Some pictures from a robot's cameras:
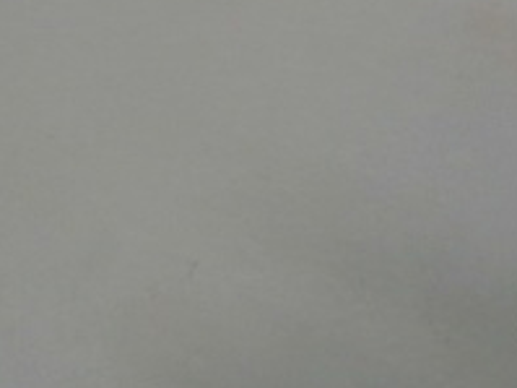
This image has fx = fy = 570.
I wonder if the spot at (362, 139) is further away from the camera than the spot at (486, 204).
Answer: yes
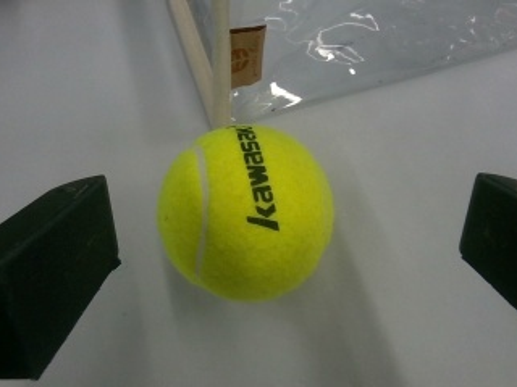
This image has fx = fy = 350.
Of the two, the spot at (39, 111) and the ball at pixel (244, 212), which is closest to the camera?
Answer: the ball at pixel (244, 212)
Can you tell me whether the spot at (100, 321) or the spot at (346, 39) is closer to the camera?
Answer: the spot at (100, 321)
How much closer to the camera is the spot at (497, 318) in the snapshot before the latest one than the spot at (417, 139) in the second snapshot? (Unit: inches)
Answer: 1.2 inches
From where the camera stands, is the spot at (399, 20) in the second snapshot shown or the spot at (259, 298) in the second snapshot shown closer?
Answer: the spot at (259, 298) in the second snapshot shown
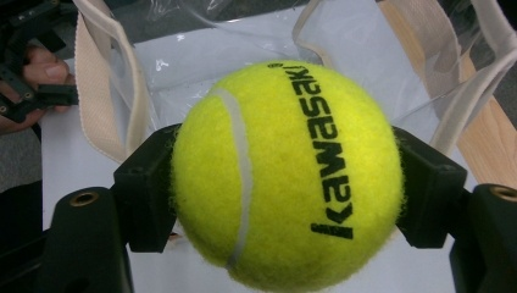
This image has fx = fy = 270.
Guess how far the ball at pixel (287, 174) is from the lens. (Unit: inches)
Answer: 2.4 inches
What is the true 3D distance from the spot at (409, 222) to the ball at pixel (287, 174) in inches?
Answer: 1.9 inches
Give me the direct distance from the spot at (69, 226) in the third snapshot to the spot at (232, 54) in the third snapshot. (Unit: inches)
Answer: 13.6 inches
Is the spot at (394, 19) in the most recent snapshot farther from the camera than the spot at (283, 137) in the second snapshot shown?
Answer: yes
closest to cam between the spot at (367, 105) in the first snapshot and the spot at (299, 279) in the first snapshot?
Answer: the spot at (299, 279) in the first snapshot
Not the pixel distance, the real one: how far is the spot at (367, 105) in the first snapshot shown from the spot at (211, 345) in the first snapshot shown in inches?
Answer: 4.7 inches
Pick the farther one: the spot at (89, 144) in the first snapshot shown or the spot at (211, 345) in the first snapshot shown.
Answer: the spot at (89, 144) in the first snapshot shown
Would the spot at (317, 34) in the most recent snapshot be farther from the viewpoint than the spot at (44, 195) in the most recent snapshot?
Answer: yes
